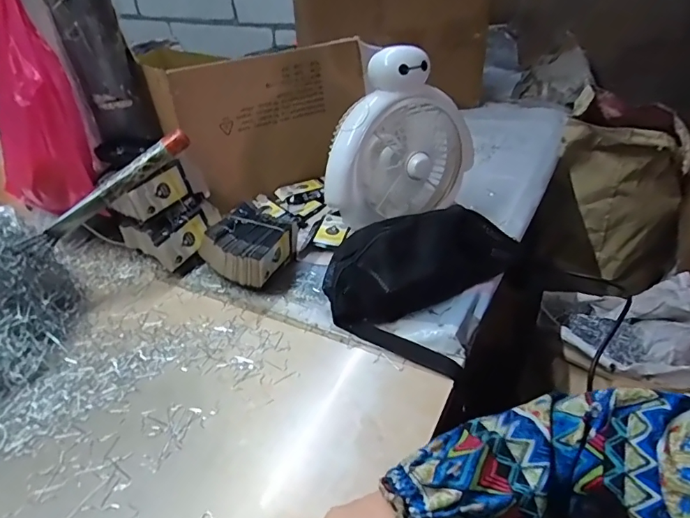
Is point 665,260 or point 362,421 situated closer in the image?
point 362,421

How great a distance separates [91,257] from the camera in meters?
0.746

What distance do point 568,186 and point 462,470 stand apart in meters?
0.852

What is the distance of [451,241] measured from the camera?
0.618 meters

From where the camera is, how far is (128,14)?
2298 millimetres

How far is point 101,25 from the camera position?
0.648 metres

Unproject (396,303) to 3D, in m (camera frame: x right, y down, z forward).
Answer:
(0.065, 0.056, 0.593)

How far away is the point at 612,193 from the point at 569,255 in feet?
0.537

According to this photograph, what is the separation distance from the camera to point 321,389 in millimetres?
517

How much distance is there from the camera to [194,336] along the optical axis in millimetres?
588

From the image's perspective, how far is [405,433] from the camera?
0.463 metres

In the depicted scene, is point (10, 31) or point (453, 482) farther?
point (10, 31)

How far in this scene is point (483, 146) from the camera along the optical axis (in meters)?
1.063

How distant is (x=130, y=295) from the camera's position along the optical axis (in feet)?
2.170

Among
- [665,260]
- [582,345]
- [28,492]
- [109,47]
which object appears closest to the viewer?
[28,492]

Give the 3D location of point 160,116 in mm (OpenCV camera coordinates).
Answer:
(-303, -232, 751)

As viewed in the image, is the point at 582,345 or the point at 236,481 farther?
the point at 582,345

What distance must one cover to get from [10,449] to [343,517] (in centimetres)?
35.4

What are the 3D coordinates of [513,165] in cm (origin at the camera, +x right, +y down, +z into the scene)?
(33.9, -18.8, 94.9)

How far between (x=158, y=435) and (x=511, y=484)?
339mm

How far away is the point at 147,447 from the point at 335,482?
7.55 inches

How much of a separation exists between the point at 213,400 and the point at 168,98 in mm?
474

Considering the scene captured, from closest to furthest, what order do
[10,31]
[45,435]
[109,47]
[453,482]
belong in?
[453,482] < [45,435] < [10,31] < [109,47]
